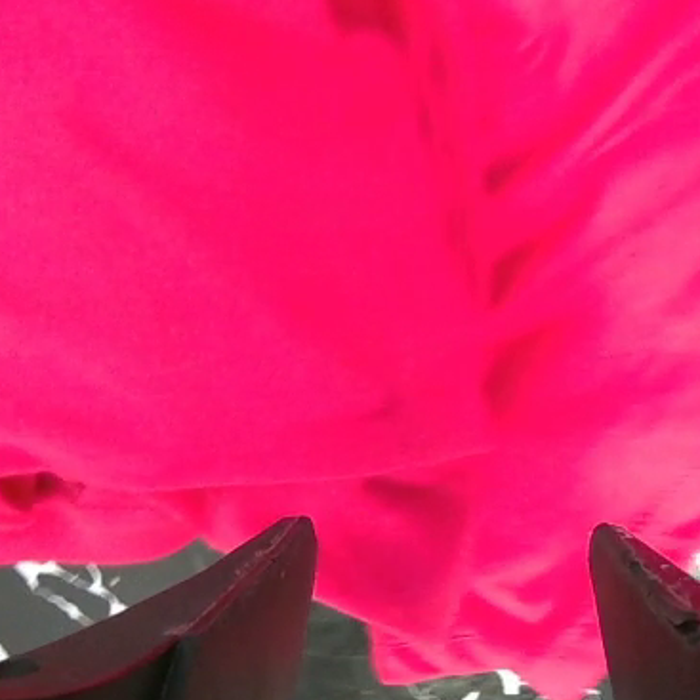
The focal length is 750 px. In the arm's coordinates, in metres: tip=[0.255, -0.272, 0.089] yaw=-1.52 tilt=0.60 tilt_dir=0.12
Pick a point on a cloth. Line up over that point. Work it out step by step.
Cloth: at (466, 275)
Where the gripper would land: (465, 455)
Offset right in the image ~ 0.000 m
Offset up in the image ~ 0.050 m
Image right, in the arm's axes = (cos(yaw), sin(yaw)) = (cos(-1.52), sin(-1.52)) = (0.051, -0.999)
Image up, in the arm's axes = (-sin(yaw), cos(yaw)) = (0.999, 0.051)
Move = offset right * image right + offset up * image up = 0.000 * (0.051, -0.999) + 0.050 * (0.999, 0.051) = (0.050, 0.003) m
Target = tip + move = (0.255, -0.272) + (0.050, 0.003) = (0.305, -0.269) m
Length of the move = sqrt(0.050**2 + 0.003**2) = 0.050 m
Already lined up (within 0.02 m)? 0.050 >= 0.02, so no
